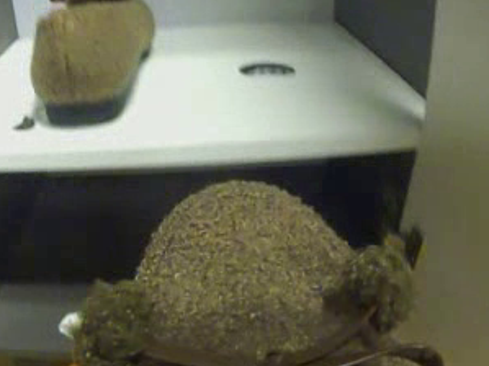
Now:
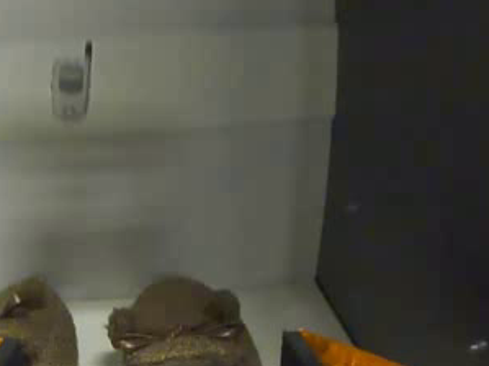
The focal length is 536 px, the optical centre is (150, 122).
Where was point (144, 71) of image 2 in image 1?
out of view
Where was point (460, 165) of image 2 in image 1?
out of view
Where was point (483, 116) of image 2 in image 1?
out of view
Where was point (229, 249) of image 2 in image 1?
out of view
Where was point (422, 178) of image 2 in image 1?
out of view
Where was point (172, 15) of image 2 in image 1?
out of view
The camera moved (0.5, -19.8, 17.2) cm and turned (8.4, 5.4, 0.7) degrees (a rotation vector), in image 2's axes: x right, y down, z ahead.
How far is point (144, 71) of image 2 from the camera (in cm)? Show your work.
Match in image 1: out of view, so can't triangulate
Depth by eye ≈ 34.0 cm
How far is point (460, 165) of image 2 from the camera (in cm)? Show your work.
Match in image 1: out of view, so can't triangulate
Depth by eye ≈ 20.8 cm
